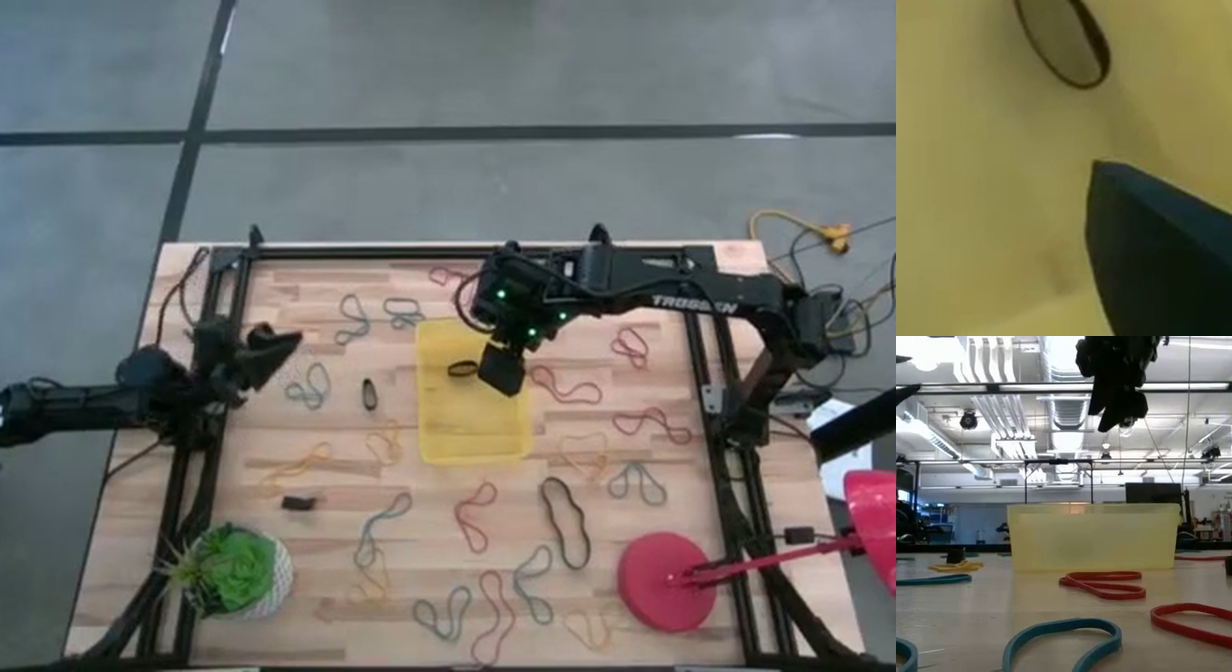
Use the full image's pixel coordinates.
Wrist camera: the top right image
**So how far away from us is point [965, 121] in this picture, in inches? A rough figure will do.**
I'd estimate 12 in.

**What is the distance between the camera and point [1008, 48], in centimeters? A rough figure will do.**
30 cm or so.

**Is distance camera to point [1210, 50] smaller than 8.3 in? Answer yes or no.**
no

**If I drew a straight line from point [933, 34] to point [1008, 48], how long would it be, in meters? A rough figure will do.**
Best guess: 0.03 m.

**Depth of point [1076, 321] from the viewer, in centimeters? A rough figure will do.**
Close to 31 cm.

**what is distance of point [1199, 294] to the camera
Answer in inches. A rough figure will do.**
Its depth is about 3 in.

